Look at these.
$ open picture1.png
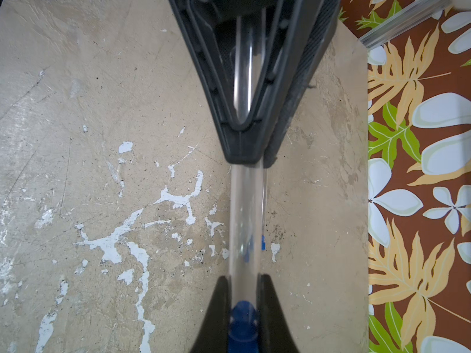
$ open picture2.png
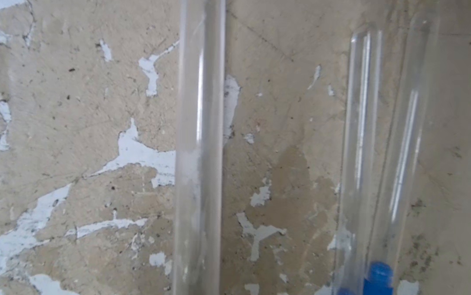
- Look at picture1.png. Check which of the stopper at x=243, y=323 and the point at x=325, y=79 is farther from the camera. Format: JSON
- {"answer": "point at x=325, y=79"}
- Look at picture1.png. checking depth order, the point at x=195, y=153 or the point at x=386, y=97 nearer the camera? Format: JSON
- {"answer": "point at x=195, y=153"}
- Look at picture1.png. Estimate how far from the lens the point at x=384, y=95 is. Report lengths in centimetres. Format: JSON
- {"answer_cm": 58}
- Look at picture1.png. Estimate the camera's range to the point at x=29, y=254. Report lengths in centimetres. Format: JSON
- {"answer_cm": 19}
